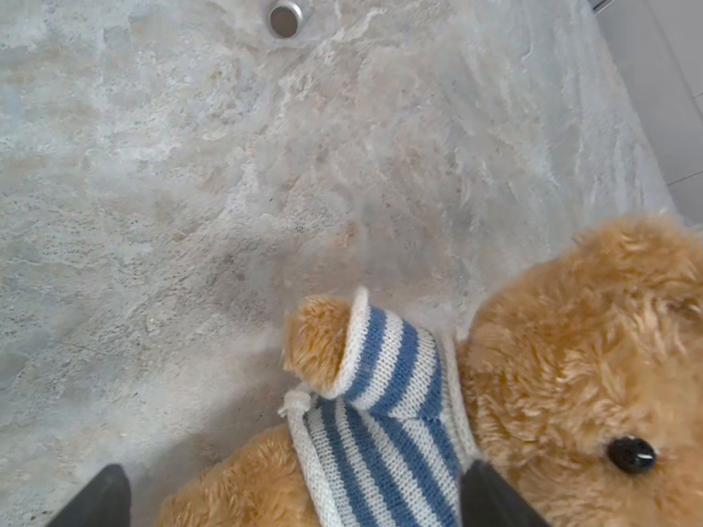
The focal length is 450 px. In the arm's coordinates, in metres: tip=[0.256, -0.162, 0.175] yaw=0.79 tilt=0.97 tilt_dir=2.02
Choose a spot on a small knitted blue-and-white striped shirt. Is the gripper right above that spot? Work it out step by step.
Small knitted blue-and-white striped shirt: at (384, 446)
Spot straight below the gripper: (147, 466)
Error right in the picture: about 0.070 m
Error up in the picture: about 0.006 m
Picture right, in the arm's axes = (cos(yaw), sin(yaw)) = (cos(0.79), sin(0.79)) = (0.704, 0.710)
Picture up, in the arm's axes = (-sin(yaw), cos(yaw)) = (-0.710, 0.704)
Move = error right * picture right + error up * picture up = 0.070 * (0.704, 0.710) + 0.006 * (-0.710, 0.704) = (0.045, 0.054) m
Goal = tip + move = (0.256, -0.162) + (0.045, 0.054) = (0.301, -0.108) m
Length of the move = sqrt(0.045^2 + 0.054^2) = 0.070 m
Lined up (within 0.02 m)? 0.070 >= 0.02, so no
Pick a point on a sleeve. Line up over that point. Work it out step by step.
Sleeve: at (389, 382)
Spot straight below the gripper: (147, 466)
Error right in the picture: about 0.064 m
Error up in the picture: about 0.027 m
Picture right, in the arm's axes = (cos(yaw), sin(yaw)) = (cos(0.79), sin(0.79)) = (0.704, 0.710)
Picture up, in the arm's axes = (-sin(yaw), cos(yaw)) = (-0.710, 0.704)
Move = error right * picture right + error up * picture up = 0.064 * (0.704, 0.710) + 0.027 * (-0.710, 0.704) = (0.026, 0.064) m
Goal = tip + move = (0.256, -0.162) + (0.026, 0.064) = (0.282, -0.098) m
Length of the move = sqrt(0.026^2 + 0.064^2) = 0.069 m
Lined up already (within 0.02 m)? 0.069 >= 0.02, so no
